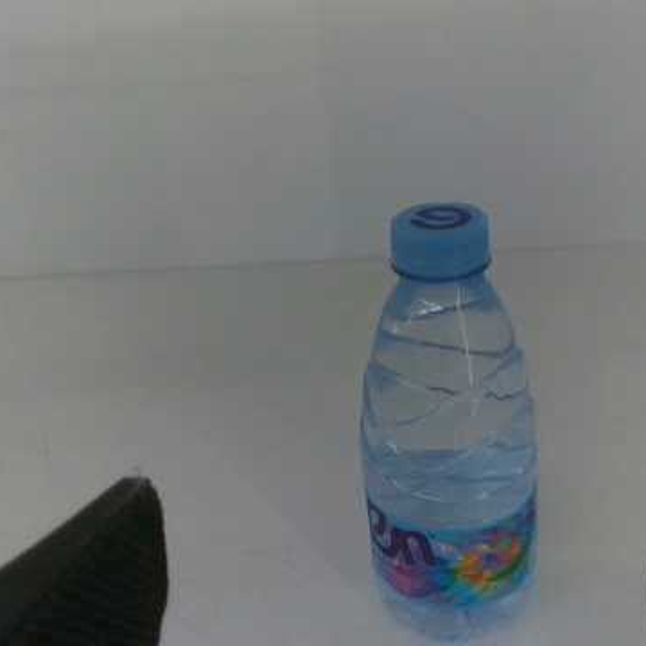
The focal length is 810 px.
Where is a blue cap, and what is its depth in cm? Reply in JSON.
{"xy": [442, 250], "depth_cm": 24.5}
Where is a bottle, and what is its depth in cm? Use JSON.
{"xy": [449, 410], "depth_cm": 26.5}
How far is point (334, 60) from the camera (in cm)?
57.6
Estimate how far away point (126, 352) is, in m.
0.53
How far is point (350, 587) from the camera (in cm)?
34.4
